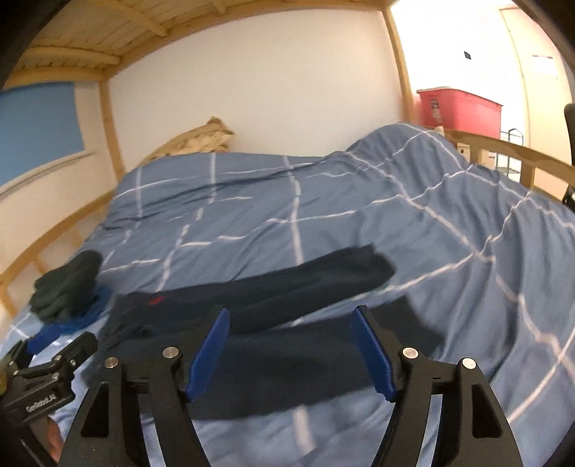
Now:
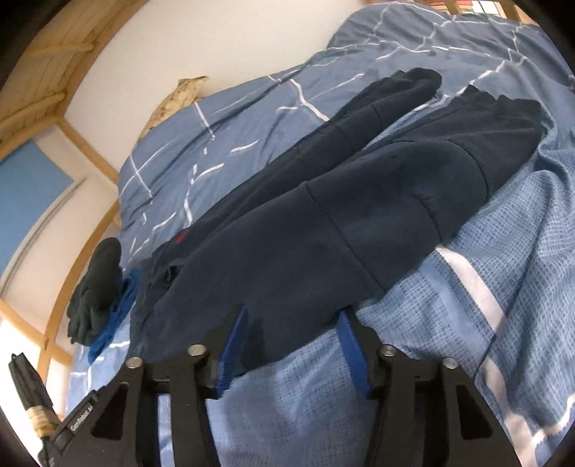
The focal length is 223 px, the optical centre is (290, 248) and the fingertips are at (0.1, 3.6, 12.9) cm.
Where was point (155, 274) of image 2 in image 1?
[127, 321]
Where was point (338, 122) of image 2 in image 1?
[298, 279]
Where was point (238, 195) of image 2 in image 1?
[209, 298]
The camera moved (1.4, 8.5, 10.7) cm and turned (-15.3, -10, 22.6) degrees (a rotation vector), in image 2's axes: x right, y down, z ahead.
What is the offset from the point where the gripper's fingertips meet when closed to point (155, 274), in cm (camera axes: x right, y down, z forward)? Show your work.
Match in image 1: (127, 321)
Lens distortion: too large to triangulate
Estimated depth: about 26.1 cm
Right of the camera: about -18.3 cm
Down from the camera: about 3.6 cm
From the fingertips = (right, down, depth) - fingertips = (-18.3, 3.6, 26.1) - (0.1, 3.6, 12.9) = (-18.4, 0.0, 13.2) cm
Between the fingers? no
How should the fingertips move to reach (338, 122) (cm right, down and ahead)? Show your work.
Match in image 1: (298, 279)
Lens distortion: too large to triangulate
Estimated depth: about 18.3 cm
Right of the camera: about 4.6 cm
Down from the camera: about -11.9 cm
From the fingertips = (right, down, depth) - fingertips = (4.6, -11.9, 18.3) - (0.1, 3.6, 12.9) = (4.5, -15.5, 5.4) cm
Between the fingers? no
